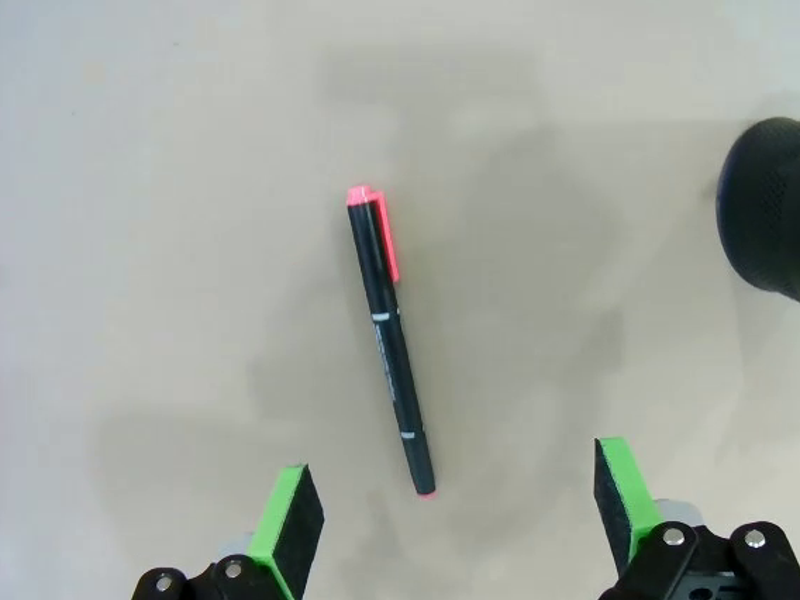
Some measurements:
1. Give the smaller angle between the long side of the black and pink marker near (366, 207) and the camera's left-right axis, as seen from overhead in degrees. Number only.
79
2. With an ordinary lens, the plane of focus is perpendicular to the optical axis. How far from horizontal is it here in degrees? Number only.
15
